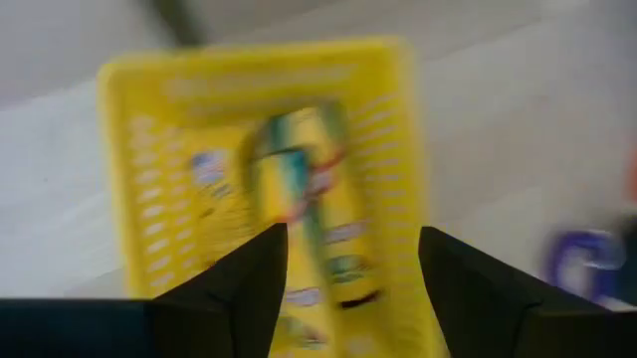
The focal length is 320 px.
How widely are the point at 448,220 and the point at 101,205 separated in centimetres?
21.3

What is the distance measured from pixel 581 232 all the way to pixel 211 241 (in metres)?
0.276

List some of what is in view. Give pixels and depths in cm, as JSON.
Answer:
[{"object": "yellow tray", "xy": [219, 231], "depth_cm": 18.2}]

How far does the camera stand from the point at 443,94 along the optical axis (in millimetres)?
222

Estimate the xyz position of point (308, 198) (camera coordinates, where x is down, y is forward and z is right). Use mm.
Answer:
(8, 171, -7)

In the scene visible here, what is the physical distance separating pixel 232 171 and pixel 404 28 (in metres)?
0.148

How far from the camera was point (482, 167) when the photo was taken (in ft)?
0.752

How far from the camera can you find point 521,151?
0.780ft

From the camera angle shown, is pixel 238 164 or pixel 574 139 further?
pixel 574 139

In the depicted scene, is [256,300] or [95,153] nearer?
[256,300]

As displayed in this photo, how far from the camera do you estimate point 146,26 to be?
0.584ft

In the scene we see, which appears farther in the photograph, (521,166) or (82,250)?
(521,166)

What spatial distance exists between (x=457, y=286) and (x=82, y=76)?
0.203m

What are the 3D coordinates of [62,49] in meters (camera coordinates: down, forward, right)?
(-0.071, 0.169, -0.137)

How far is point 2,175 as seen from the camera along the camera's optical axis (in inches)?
6.37

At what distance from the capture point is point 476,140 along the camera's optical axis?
8.99 inches

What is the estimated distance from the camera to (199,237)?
0.181 meters

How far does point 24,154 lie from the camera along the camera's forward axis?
16.4cm
